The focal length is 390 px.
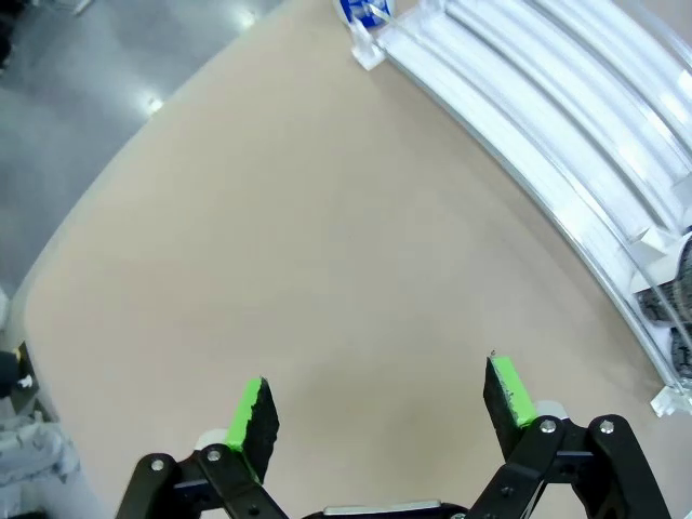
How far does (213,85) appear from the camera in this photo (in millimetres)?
324

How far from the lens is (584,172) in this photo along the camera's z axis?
0.242 meters

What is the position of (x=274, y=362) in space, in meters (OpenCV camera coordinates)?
(-0.054, 0.073, 0.283)

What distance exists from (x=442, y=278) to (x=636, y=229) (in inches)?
5.99

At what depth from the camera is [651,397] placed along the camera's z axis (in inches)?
8.57

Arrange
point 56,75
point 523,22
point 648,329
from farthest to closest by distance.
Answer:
point 56,75, point 523,22, point 648,329

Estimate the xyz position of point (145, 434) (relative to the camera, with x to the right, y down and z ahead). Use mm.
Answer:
(-183, 155, 303)

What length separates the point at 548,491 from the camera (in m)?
0.228

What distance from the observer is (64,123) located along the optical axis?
5.258ft

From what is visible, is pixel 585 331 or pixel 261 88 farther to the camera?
pixel 261 88

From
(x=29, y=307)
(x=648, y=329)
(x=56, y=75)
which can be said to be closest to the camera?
(x=648, y=329)

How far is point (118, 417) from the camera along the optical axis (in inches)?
12.26

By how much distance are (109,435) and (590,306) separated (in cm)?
43.5

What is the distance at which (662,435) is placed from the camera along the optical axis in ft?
0.690

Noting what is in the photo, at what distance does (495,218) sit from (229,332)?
0.706 ft

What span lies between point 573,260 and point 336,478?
0.233 m

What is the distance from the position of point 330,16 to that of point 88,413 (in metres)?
0.453

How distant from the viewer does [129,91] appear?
59.19 inches

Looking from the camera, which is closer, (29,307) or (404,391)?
(404,391)

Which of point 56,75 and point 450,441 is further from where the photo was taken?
point 56,75

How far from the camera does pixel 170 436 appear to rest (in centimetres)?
29.6

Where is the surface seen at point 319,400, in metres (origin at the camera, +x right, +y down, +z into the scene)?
(-0.019, 0.099, 0.273)

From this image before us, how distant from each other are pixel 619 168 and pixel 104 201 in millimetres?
459
